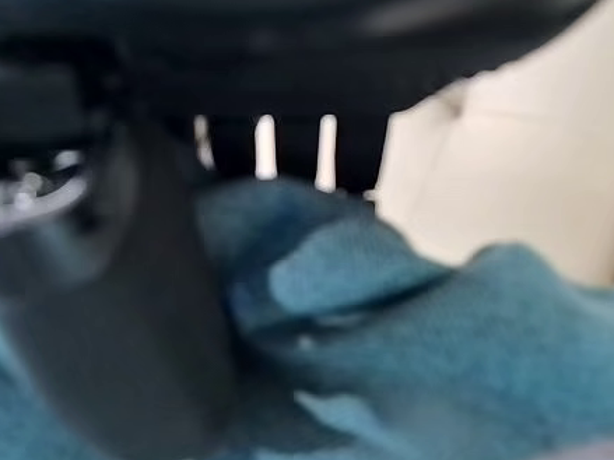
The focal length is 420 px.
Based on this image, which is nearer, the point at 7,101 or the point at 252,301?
the point at 7,101

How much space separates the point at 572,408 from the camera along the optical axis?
0.279 feet

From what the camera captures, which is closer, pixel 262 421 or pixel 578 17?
pixel 578 17

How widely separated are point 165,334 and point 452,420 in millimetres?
58

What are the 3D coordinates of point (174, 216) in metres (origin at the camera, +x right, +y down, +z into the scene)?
(-0.022, -0.002, 0.068)

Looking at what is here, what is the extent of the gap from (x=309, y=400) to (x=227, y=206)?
0.145 feet

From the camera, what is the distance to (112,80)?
2.34 inches

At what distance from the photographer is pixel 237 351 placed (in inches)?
3.45

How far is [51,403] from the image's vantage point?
0.249ft

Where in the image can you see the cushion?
(432, 332)

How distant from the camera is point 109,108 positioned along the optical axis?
2.39 inches

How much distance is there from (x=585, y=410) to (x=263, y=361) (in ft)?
0.206

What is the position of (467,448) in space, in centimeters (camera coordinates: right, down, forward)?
(3.1, 4.2, 8.6)

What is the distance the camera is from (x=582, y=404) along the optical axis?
8.5 centimetres

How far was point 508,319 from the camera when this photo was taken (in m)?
0.082

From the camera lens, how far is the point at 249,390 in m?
0.091

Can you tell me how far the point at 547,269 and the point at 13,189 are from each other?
0.316 feet
